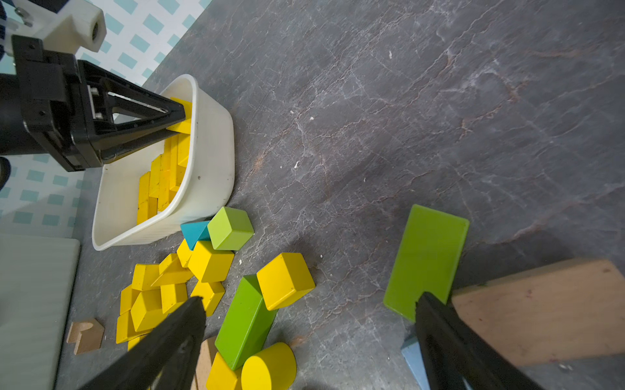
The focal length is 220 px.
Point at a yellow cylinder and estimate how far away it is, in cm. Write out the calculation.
Position in the image: (270, 370)
Opposite edges: (243, 366), (296, 366)
Apparent span = 296 - 243 = 53 px
Physical span ≈ 4.1 cm
Depth = focal length * physical span / apparent span = 220 * 4.1 / 53 = 17.0 cm
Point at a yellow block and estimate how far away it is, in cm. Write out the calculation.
Position in the image: (285, 279)
Opposite edges: (261, 289), (308, 269)
Apparent span = sqrt((308 - 261)^2 + (289 - 269)^2) = 51 px
Physical span ≈ 4.0 cm
Depth = focal length * physical span / apparent span = 220 * 4.0 / 51 = 17.3 cm
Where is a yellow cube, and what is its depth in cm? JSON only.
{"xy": [211, 291], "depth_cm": 22.4}
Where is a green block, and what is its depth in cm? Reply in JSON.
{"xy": [435, 233], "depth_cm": 12.0}
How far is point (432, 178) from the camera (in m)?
0.153
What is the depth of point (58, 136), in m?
0.169
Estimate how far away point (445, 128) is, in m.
0.155
